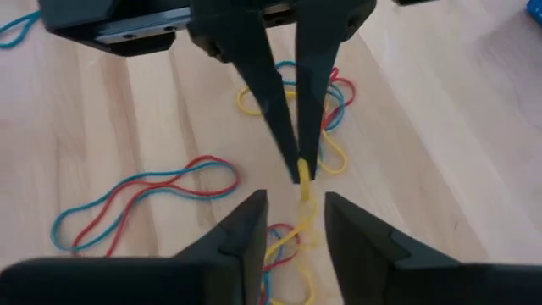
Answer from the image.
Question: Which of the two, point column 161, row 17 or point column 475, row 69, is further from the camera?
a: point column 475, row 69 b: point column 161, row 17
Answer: a

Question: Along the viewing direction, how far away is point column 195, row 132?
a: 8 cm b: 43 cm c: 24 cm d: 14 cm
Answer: c

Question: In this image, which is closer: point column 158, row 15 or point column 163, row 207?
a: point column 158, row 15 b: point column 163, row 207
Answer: a

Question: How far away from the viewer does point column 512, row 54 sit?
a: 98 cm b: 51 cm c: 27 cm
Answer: c

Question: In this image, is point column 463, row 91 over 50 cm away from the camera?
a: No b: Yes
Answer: a

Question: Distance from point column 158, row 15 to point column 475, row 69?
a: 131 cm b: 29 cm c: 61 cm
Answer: b

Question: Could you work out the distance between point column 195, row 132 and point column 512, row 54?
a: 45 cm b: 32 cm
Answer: b

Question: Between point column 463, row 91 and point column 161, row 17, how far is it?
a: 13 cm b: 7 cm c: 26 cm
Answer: c

